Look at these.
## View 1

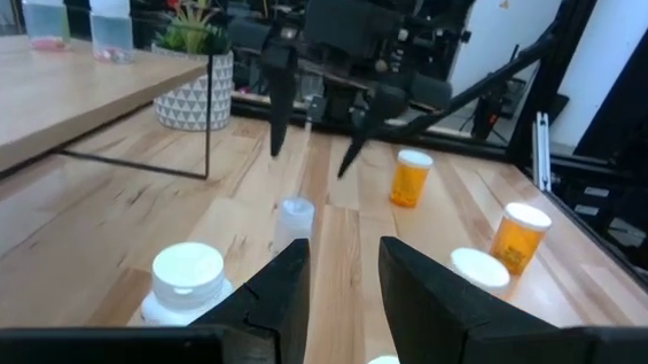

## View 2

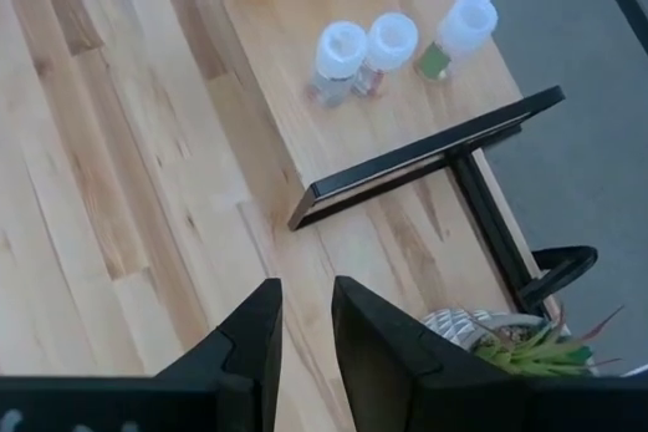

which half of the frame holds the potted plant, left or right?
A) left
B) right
B)
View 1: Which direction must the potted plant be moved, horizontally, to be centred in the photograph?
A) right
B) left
A)
